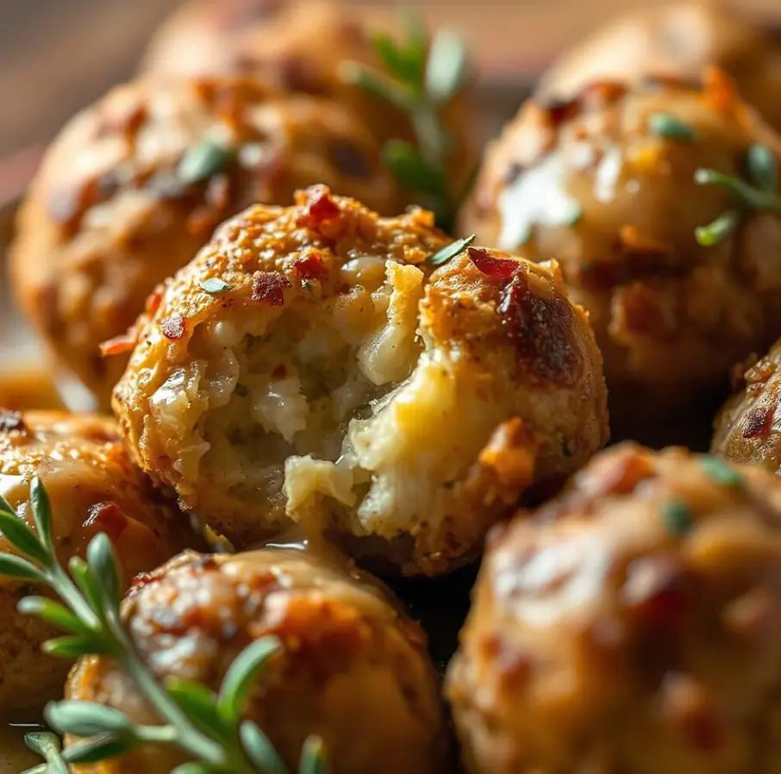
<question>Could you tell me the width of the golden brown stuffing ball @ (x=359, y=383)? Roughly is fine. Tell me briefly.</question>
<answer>In reality, the golden brown stuffing ball @ (x=359, y=383) is 38mm wide.</answer>
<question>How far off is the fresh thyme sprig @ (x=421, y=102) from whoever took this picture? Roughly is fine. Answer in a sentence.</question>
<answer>The fresh thyme sprig @ (x=421, y=102) has a depth from the camera of 195mm.</answer>
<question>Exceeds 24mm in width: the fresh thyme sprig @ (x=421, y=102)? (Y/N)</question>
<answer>N.</answer>
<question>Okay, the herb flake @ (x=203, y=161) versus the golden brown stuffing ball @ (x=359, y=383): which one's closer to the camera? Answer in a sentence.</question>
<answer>The herb flake @ (x=203, y=161) and the golden brown stuffing ball @ (x=359, y=383) differ in depth, and the closer of them is the golden brown stuffing ball.</answer>
